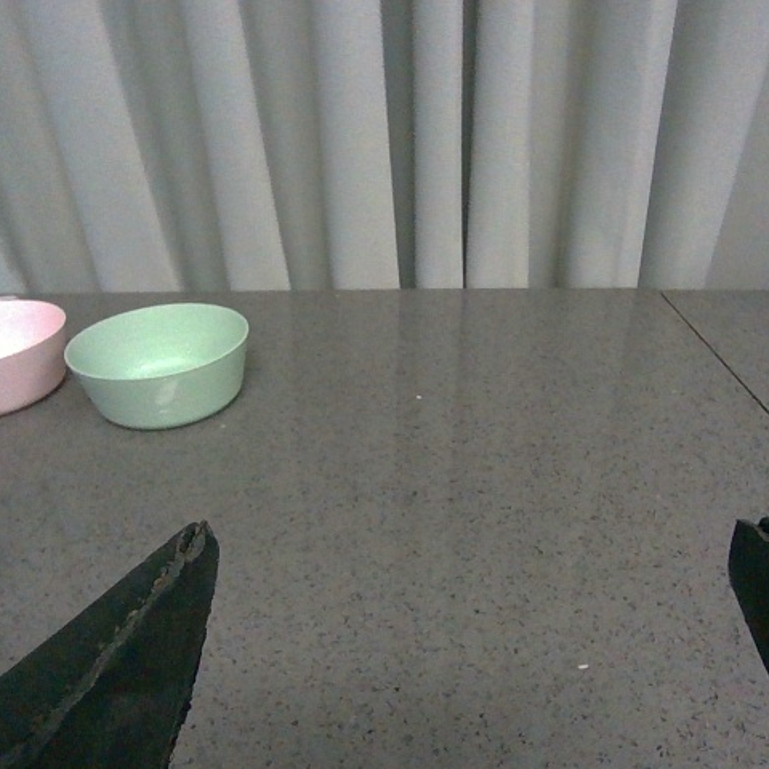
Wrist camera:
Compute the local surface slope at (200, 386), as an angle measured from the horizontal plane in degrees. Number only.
78
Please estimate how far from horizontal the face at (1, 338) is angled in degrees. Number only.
57
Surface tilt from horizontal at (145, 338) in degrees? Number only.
73
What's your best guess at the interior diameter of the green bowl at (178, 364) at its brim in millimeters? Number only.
115
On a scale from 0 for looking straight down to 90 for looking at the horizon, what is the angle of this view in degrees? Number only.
61
